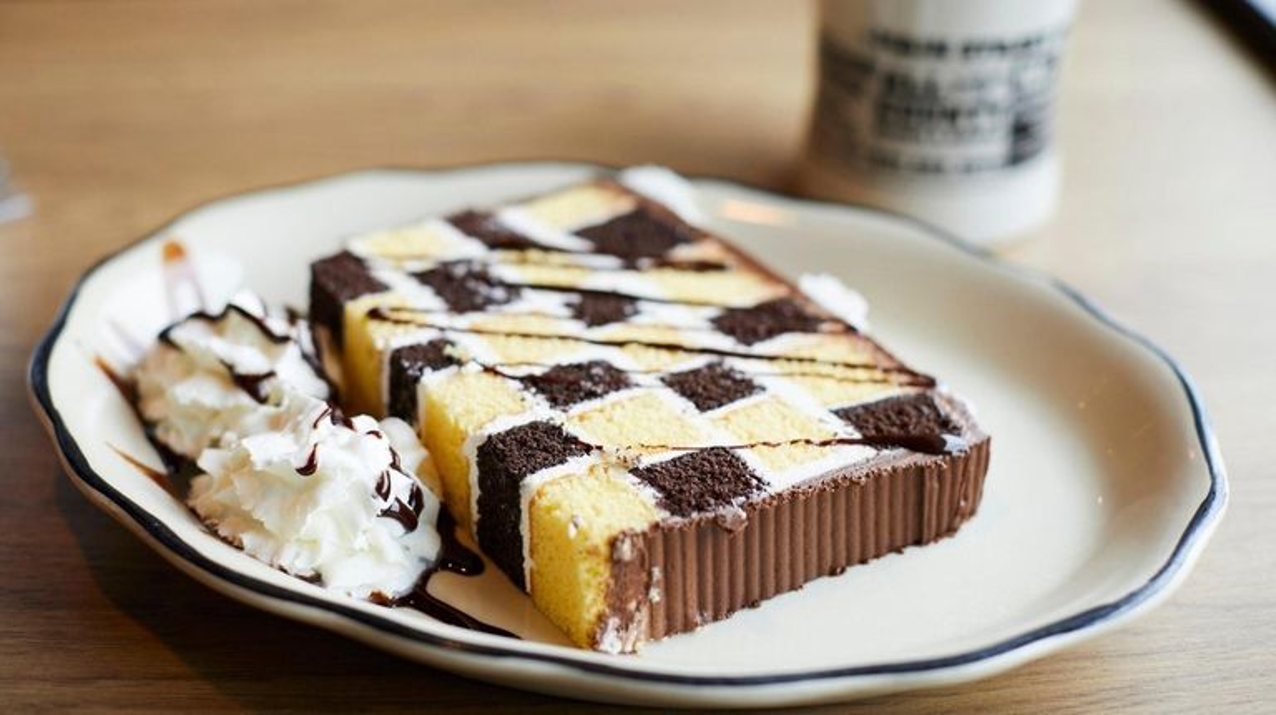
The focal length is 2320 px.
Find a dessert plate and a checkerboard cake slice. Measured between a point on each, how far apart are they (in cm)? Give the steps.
Dessert plate: at (828, 637), depth: about 48.2 cm
Checkerboard cake slice: at (640, 404), depth: about 50.8 cm
Gap in the image plane: about 6.2 cm
Depth gap = 50.8 - 48.2 = 2.6 cm
Straight-line distance = sqrt(gap in the image plane^2 + depth gap^2) = sqrt(6.2^2 + 2.6^2) = 6.7 cm
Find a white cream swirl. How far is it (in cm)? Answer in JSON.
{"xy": [324, 499], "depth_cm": 48.4}
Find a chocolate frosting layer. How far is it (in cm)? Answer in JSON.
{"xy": [785, 541], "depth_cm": 48.6}
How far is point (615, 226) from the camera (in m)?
0.593
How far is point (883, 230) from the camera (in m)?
0.613
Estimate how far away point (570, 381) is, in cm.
51.6
